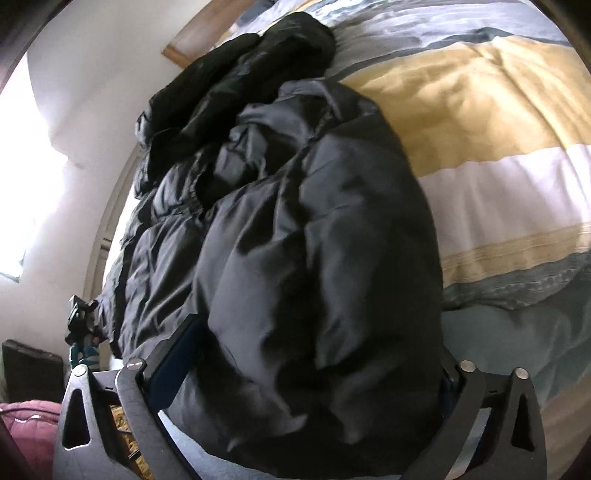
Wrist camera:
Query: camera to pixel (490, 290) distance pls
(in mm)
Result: approximately 97mm
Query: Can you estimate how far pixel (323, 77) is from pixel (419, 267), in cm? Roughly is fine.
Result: approximately 27cm
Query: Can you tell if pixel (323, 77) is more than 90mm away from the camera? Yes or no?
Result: yes
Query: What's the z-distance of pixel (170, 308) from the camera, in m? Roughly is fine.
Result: approximately 0.14m
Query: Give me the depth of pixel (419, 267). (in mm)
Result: approximately 67mm
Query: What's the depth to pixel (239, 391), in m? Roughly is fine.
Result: approximately 0.08m
